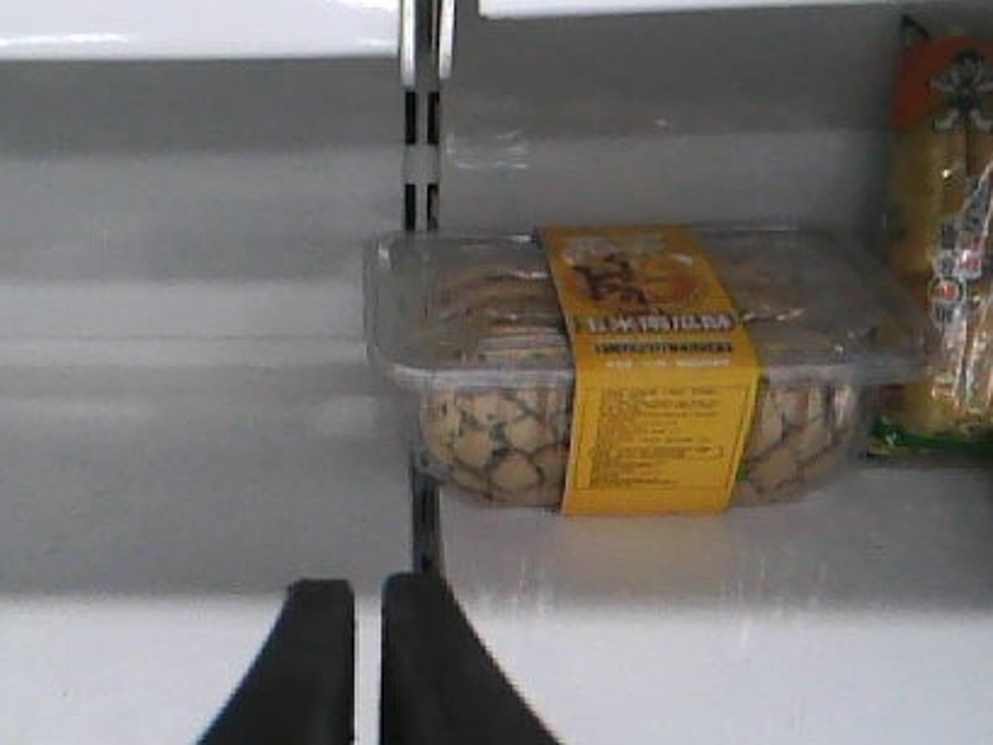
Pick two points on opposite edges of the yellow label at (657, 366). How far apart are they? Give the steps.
Actual size ≈ 7.2 cm
Endpoints: (576, 374), (755, 358)
Apparent size = √((755 - 576)² + (374 - 358)²) = 180 px
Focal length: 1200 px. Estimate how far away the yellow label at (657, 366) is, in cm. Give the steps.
Depth = focal length · actual size / apparent size = 1200 · 7.2 / 180 = 48.0 cm
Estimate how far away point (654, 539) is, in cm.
52.7
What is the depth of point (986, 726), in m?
0.430
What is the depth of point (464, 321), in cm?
53.1
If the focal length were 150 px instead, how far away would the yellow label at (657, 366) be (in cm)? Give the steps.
Depth = focal length · actual size / apparent size = 150 · 7.2 / 180 = 6.0 cm
